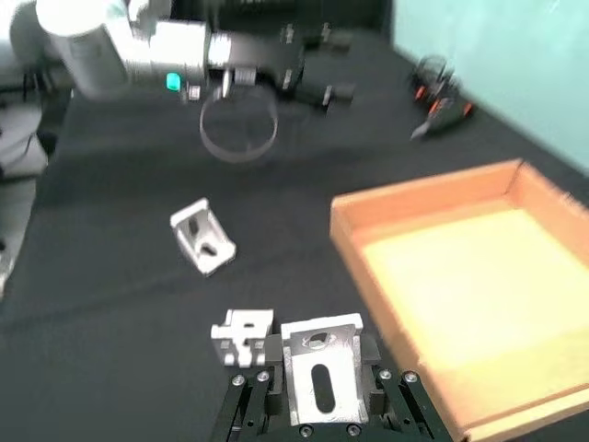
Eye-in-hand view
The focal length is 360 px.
viewer distance to the spot at pixel <235, 63> - 35.4 cm
camera range to the spot at pixel <178, 388> - 24.1 cm
measured depth of the spot at pixel <30, 278> - 31.0 cm
distant one of the spot at pixel <413, 24>, the spot at pixel <189, 244> - the spot at pixel <413, 24>
